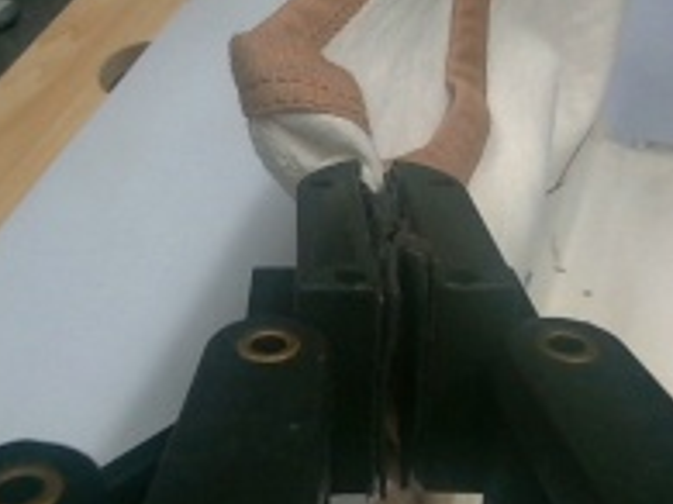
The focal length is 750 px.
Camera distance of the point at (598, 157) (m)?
About 0.352m
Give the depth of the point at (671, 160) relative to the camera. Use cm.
About 34.6cm
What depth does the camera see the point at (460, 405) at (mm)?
About 83mm
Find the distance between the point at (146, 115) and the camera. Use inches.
About 15.7in
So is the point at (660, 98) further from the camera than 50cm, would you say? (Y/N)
N
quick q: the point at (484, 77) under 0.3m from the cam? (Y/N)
Y
